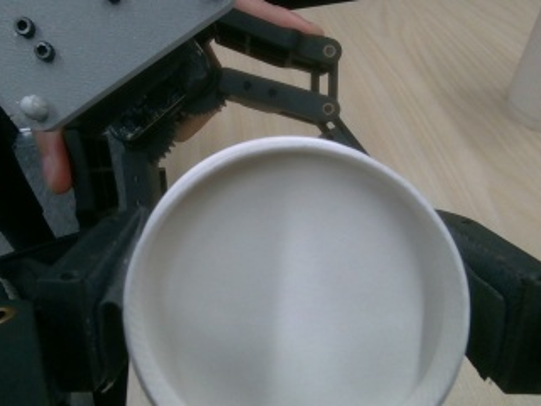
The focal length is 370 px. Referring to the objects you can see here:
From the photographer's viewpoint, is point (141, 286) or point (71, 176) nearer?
point (141, 286)

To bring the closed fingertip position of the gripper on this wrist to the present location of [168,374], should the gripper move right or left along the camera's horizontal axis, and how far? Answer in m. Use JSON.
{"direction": "left", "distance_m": 0.021}

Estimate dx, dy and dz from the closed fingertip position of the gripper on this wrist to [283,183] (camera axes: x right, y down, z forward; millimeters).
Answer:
(0, -10, -47)

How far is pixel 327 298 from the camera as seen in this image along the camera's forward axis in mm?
69

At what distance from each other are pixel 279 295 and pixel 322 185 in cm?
2.2

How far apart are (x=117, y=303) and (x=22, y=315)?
1.5 centimetres

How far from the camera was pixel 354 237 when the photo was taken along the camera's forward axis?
68 mm

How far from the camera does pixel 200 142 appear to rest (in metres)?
0.29

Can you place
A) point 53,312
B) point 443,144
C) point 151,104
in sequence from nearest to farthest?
point 53,312 < point 151,104 < point 443,144

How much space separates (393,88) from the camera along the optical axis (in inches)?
12.57

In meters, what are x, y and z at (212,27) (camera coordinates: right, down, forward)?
(-0.022, -0.065, 0.134)

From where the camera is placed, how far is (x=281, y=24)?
136 mm

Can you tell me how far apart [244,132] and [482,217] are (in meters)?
0.18

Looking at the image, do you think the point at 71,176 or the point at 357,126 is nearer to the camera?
the point at 71,176

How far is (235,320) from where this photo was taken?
6.8 centimetres

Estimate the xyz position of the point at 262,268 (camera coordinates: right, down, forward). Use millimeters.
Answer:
(-1, 12, 68)

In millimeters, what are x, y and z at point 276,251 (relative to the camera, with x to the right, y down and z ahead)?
(1, 9, 68)

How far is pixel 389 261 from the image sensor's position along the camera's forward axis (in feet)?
0.23

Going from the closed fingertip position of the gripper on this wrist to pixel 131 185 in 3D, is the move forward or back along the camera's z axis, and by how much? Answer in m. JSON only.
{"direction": "forward", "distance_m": 0.030}

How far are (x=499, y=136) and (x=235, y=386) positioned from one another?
0.29m

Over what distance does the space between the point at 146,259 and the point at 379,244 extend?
4.3 centimetres

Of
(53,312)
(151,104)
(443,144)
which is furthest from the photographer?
(443,144)

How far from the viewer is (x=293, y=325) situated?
6.9 centimetres

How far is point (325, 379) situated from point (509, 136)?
28.3 cm

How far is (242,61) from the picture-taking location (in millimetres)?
353

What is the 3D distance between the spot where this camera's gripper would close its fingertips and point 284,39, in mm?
70
